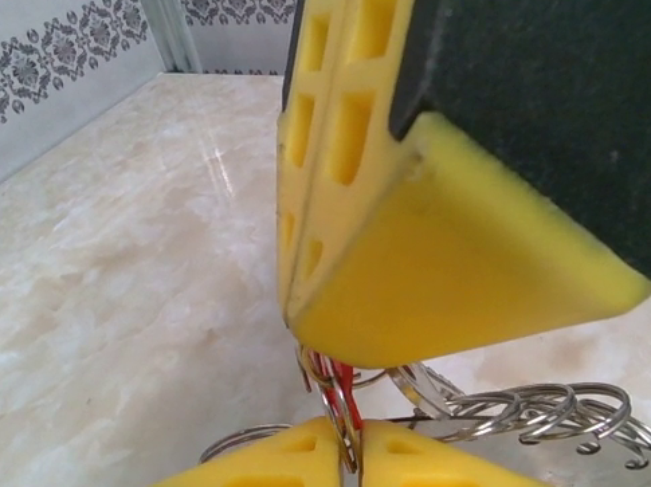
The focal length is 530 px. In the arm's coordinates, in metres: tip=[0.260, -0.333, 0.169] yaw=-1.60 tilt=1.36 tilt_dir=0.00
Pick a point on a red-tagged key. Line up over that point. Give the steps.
Red-tagged key: at (334, 400)
Spot straight below the gripper: (352, 445)
Offset right in the image ≈ -0.002 m
Offset up in the image ≈ 0.004 m
Image right, in the arm's axes = (cos(yaw), sin(yaw)) = (cos(-1.60), sin(-1.60)) = (-0.029, -1.000)
Image up, in the arm's axes = (-sin(yaw), cos(yaw)) = (1.000, -0.029)
Move = offset right · image right + offset up · image up = -0.002 · (-0.029, -1.000) + 0.004 · (1.000, -0.029) = (0.004, 0.002) m
New position = tip + move = (0.260, -0.333) + (0.004, 0.002) = (0.264, -0.331) m
Distance to move = √(0.004² + 0.002²) = 0.004 m
Lined up before moving (within 0.02 m)? 0.004 < 0.02, so yes
